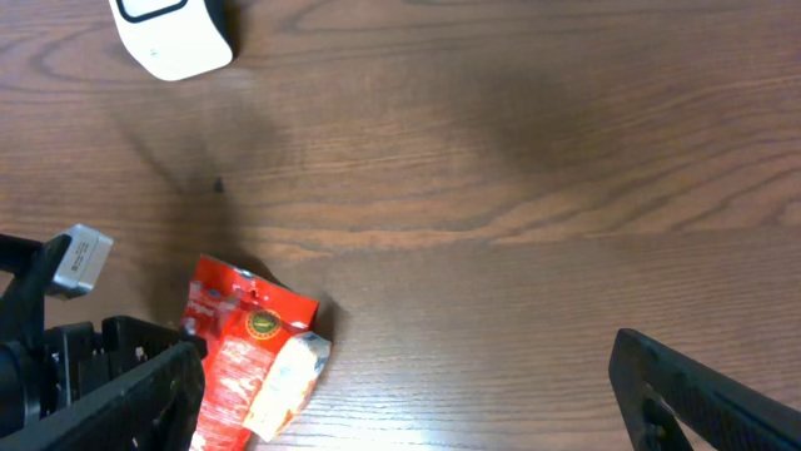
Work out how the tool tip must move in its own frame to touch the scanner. Left by 214 mm / up by 75 mm / forward by 340 mm
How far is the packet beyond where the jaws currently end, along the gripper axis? 195 mm
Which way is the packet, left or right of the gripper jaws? Left
